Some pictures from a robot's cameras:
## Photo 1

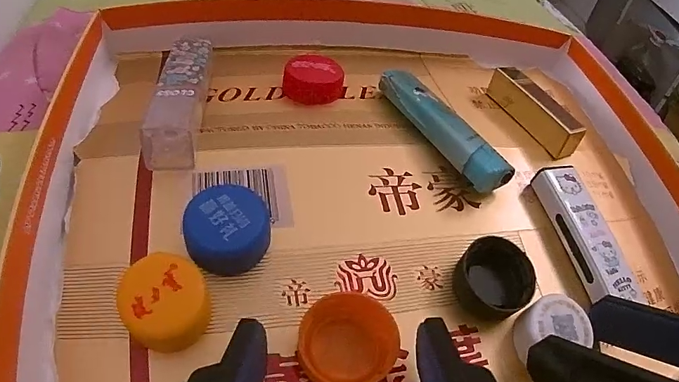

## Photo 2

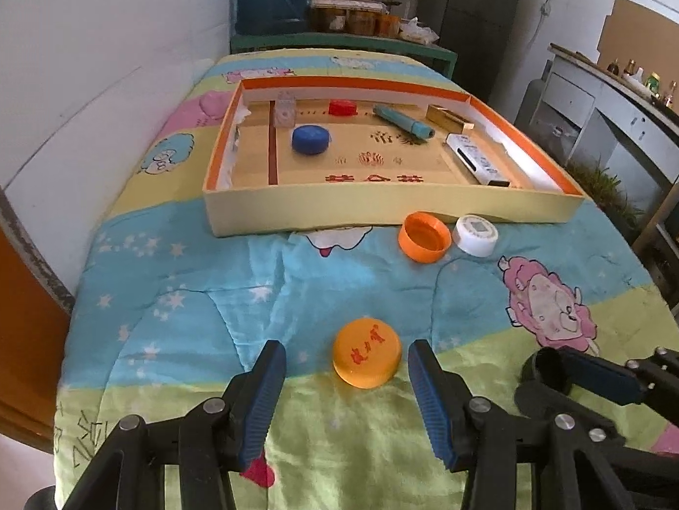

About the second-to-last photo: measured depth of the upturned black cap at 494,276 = 15.2cm
